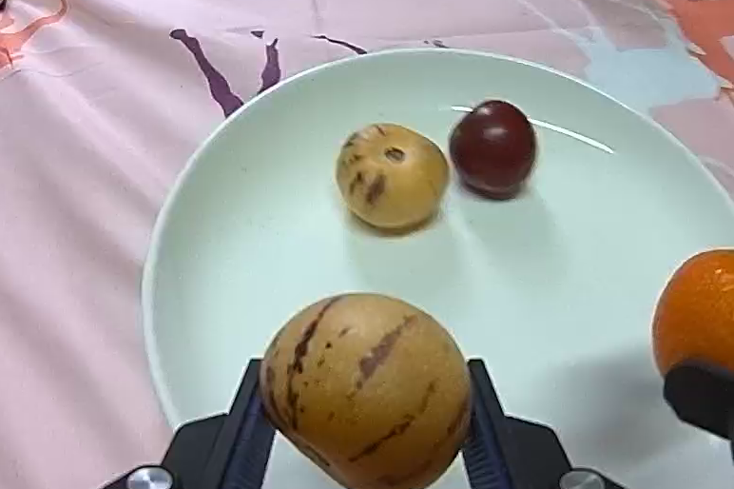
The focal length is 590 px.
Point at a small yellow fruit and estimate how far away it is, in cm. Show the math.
Location: (392, 172)
Edge pixels: (339, 155), (440, 198)
Span in pixels = sqrt((440 - 339)**2 + (198 - 155)**2) = 110 px
True span ~ 4.5 cm
Depth = focal length * true span / span in pixels = 590 * 4.5 / 110 = 24.1 cm
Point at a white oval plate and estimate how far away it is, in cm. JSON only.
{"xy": [545, 283], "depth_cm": 24.0}
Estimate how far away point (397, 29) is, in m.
0.36
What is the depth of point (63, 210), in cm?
25.5
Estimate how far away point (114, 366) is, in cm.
21.0
